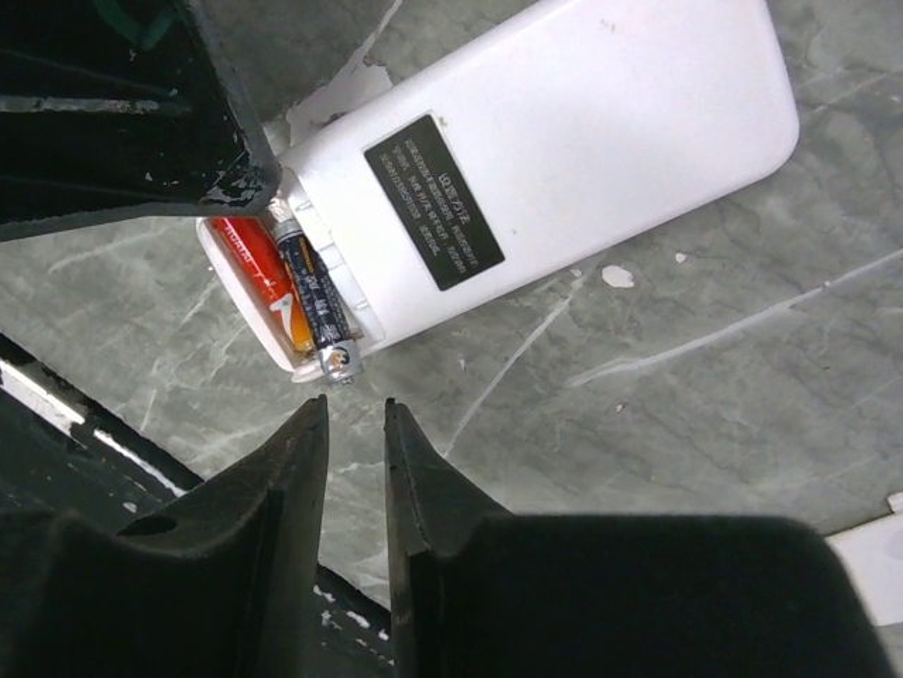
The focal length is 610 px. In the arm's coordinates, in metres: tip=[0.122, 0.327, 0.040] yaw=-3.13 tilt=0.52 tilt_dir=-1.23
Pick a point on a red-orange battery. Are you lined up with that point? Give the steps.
Red-orange battery: pixel (264, 271)
Going straight down, the gripper lands at: (377, 363)
Error right in the image ≈ -0.027 m
Error up in the image ≈ 0.030 m
Image right, in the arm's axes = (cos(yaw), sin(yaw)) = (cos(-3.13), sin(-3.13)) = (-1.000, -0.012)
Image up, in the arm's axes = (-sin(yaw), cos(yaw)) = (0.012, -1.000)
Move = error right × image right + error up × image up = -0.027 × (-1.000, -0.012) + 0.030 × (0.012, -1.000) = (0.027, -0.030) m
Goal = tip + move = (0.122, 0.327) + (0.027, -0.030) = (0.149, 0.297) m
Length of the move = √(0.027² + (-0.030)²) = 0.040 m
Lined up (within 0.02 m)? 0.040 ≥ 0.02, so no
